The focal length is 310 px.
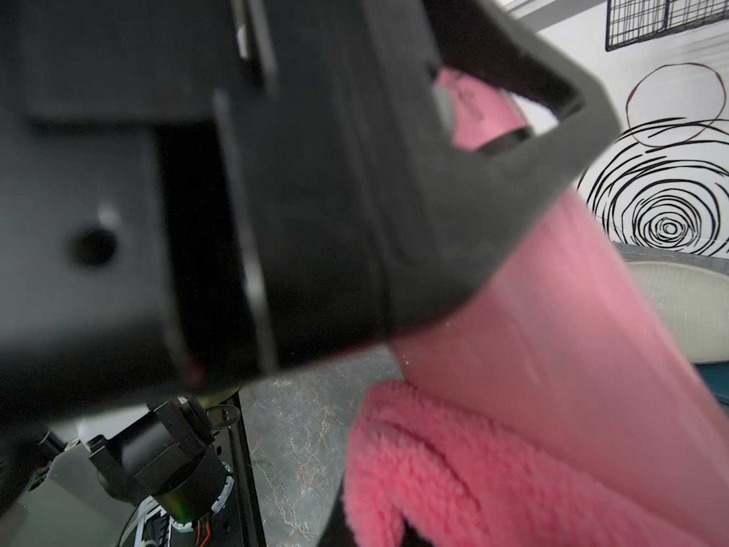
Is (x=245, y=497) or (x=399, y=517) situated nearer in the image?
(x=399, y=517)

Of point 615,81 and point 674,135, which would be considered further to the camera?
point 615,81

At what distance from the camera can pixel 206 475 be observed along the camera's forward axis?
13.77 inches

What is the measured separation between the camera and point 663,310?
14.86 inches

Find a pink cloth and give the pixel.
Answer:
[425,463]

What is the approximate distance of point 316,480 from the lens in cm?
36.0

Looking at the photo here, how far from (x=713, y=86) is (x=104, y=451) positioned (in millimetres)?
834

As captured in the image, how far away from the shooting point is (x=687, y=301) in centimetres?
37.5

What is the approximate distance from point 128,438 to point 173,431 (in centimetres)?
3.4

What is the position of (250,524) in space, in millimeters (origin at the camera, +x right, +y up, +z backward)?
(-123, -254, -340)

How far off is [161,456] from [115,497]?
0.053 meters

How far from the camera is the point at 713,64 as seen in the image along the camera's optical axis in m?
0.404

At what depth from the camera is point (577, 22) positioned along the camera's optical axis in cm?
51.8

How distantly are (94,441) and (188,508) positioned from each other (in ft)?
0.424

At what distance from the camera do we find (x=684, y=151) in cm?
46.3

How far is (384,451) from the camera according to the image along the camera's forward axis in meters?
0.064

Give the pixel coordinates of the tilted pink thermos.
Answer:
(592, 354)

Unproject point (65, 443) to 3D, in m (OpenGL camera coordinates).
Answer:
(-0.521, -0.278, -0.567)

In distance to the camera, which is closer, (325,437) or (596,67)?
(325,437)
